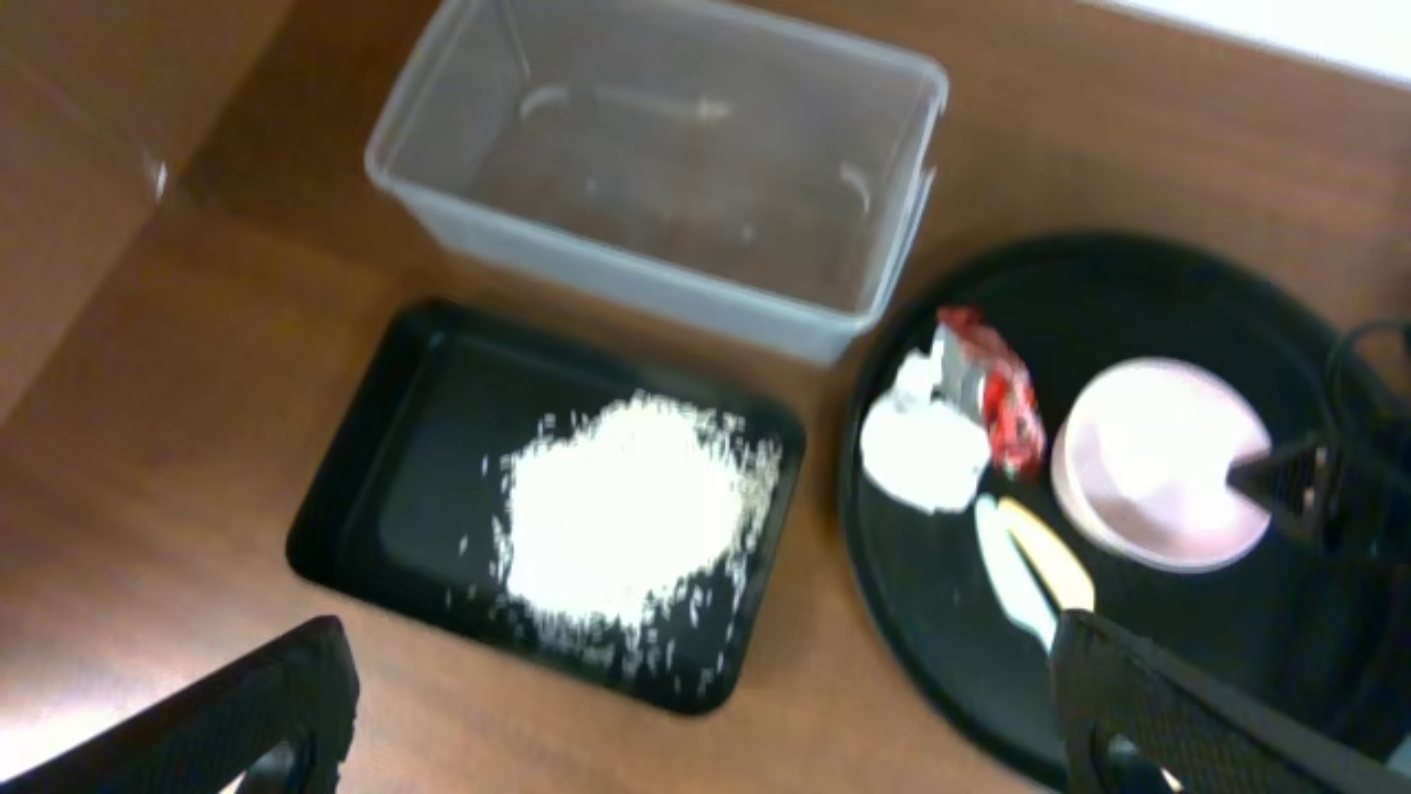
Which way should the camera pan to bring the shallow black tray located at x=468, y=378 to the middle of the frame: right or left?
Options: left | right
Answer: left
One statement says the shallow black tray located at x=468, y=378 is right of the image centre; another says it is left. Which should be accepted, the first or the second?
Options: the first | the second
Answer: the second
